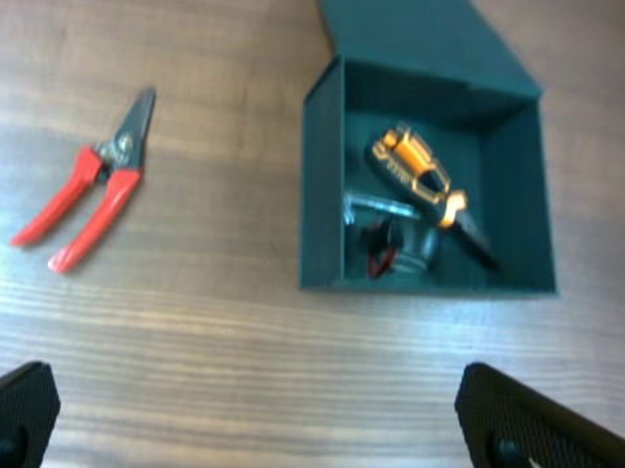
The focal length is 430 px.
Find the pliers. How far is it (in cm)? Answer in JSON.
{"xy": [108, 163], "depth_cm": 34.4}
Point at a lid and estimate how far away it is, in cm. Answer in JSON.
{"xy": [421, 31], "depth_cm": 39.0}
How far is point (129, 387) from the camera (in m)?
0.326
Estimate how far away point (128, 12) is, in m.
0.383
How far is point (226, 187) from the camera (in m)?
0.374
